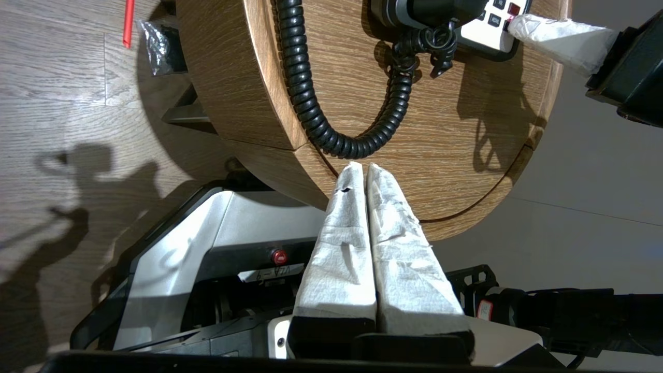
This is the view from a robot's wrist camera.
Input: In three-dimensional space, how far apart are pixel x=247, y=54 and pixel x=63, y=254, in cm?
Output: about 71.5 centimeters
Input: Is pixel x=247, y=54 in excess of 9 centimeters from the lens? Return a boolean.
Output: true
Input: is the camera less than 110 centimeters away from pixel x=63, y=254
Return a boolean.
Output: true
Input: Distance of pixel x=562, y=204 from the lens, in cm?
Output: about 80.4 centimeters
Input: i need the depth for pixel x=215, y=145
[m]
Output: about 0.789 meters
